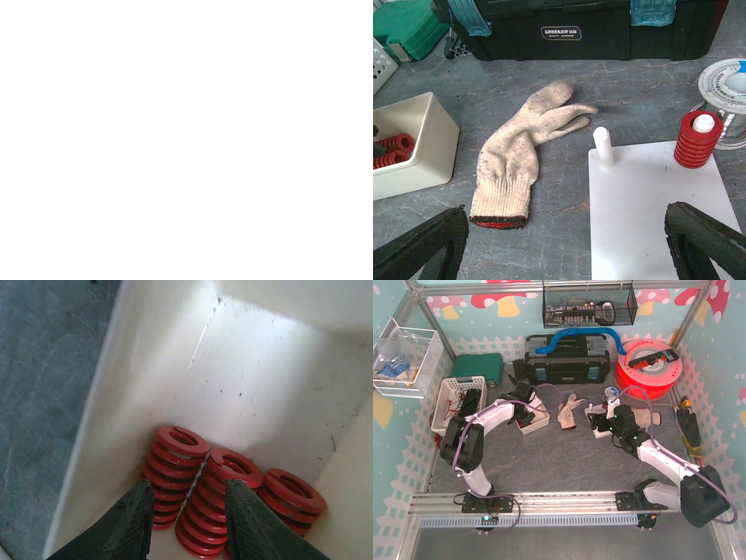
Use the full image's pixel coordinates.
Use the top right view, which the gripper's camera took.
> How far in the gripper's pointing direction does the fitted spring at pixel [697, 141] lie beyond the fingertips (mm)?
87 mm
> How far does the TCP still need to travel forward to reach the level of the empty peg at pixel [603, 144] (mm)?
103 mm
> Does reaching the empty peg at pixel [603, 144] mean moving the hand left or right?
right
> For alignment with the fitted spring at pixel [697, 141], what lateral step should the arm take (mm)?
right by 106 mm
